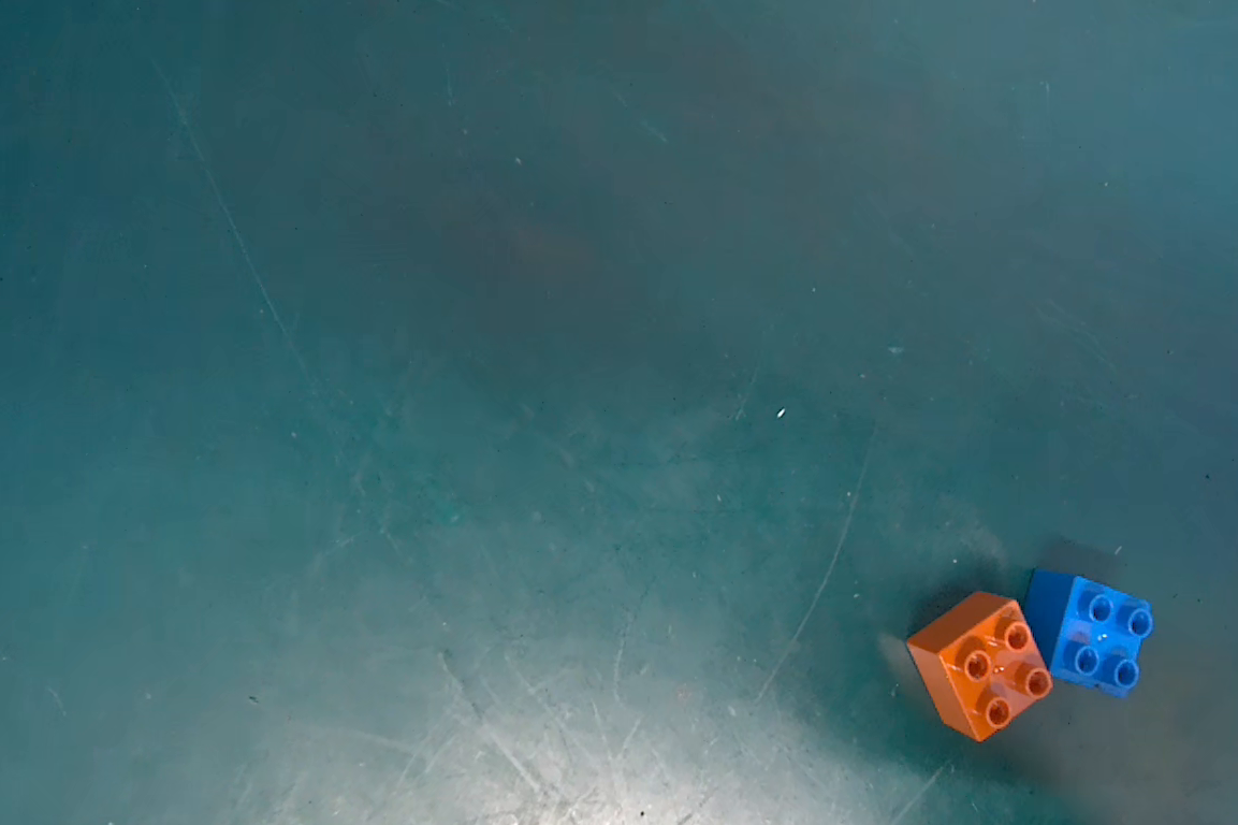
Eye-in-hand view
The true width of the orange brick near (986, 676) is 0.035 m.
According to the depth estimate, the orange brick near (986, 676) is 0.221 m from the camera.
